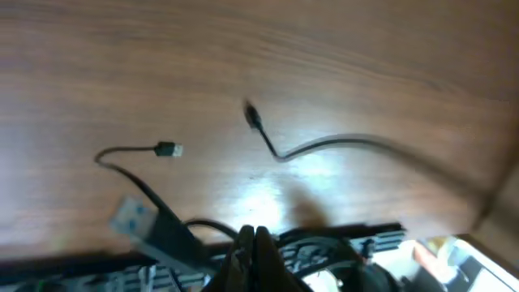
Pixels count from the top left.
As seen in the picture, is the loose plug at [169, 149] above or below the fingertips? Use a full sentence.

The loose plug at [169, 149] appears above the fingertips in the picture.

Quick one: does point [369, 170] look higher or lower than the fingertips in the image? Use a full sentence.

In the image, point [369, 170] appears higher than the fingertips.

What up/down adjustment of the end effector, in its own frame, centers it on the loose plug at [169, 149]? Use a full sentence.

The up/down move of the end effector in its own frame that lines it up with the loose plug at [169, 149] is 9.1cm down.

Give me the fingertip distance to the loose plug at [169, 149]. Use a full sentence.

The distance separating the loose plug at [169, 149] from the fingertips is 29.5cm.

